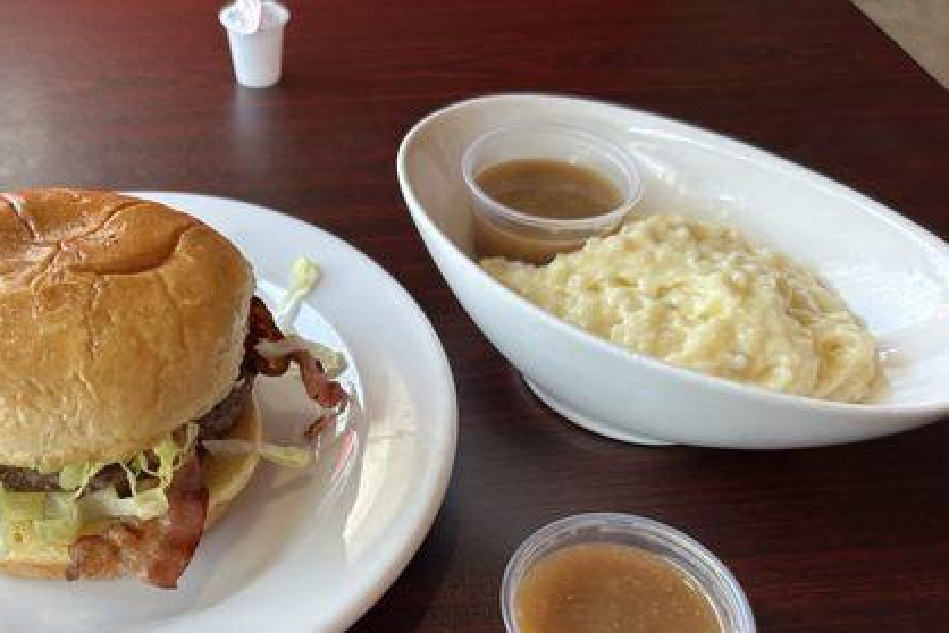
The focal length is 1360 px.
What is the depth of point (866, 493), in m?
0.406
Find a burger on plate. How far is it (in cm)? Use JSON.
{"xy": [73, 384], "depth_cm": 35.7}
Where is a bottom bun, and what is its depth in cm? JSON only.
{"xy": [57, 552], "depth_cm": 37.8}
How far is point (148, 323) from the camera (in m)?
0.366
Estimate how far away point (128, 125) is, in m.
0.561
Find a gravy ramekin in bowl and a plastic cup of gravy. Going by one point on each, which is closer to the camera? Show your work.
Gravy ramekin in bowl: at (555, 162), depth ~ 47.0 cm
Plastic cup of gravy: at (625, 627), depth ~ 35.1 cm
Compare the depths: 35.1 < 47.0
Closer: plastic cup of gravy
